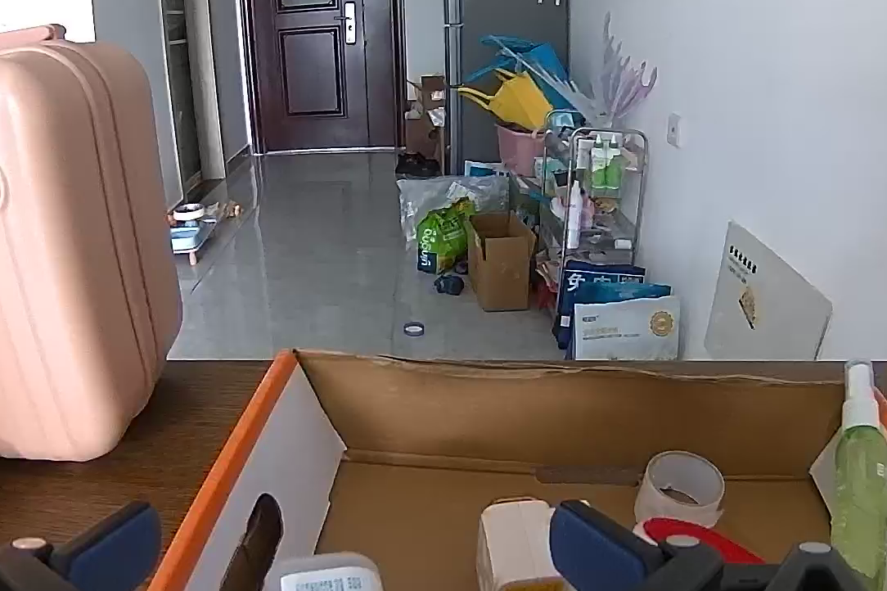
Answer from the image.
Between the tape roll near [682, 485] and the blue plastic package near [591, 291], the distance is 148.2 centimeters.
